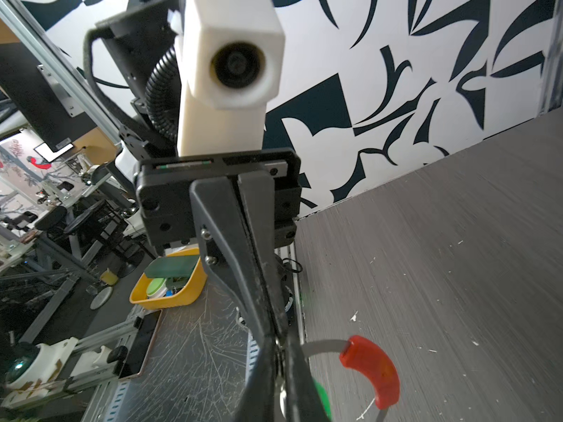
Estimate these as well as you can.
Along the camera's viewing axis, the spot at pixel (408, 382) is 347 mm out.
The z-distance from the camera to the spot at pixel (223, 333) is 548 mm.
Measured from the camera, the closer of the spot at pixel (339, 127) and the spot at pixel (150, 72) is the spot at pixel (150, 72).
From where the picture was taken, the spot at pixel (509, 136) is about 578 mm away.
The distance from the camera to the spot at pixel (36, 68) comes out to 557 mm.
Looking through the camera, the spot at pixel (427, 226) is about 508 mm away.
